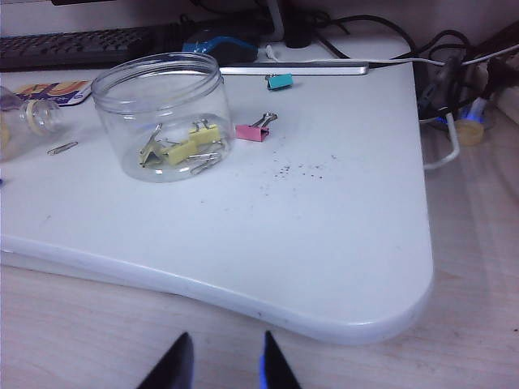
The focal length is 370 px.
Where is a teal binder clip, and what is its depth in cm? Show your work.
Location: (280, 80)
Endpoints: (267, 83), (293, 81)
Size in the image = √((293 - 267)² + (83 - 81)²) = 26 px
Real size ≈ 2.9 cm
Distance from the camera = focal length · real size / size in the image = 370 · 2.9 / 26 = 41.3 cm
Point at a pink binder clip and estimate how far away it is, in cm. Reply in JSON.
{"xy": [253, 130], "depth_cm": 31.9}
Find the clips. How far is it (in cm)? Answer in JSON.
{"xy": [185, 148], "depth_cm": 27.7}
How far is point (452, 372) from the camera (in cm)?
20.9
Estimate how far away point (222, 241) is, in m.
0.228
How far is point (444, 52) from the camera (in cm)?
46.8
